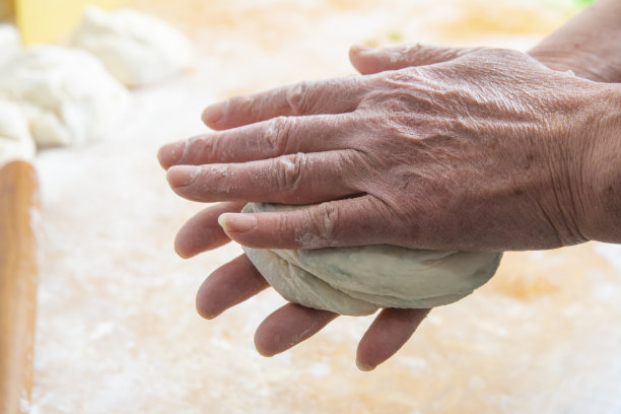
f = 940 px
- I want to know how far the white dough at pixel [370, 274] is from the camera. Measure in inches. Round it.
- roughly 16 inches
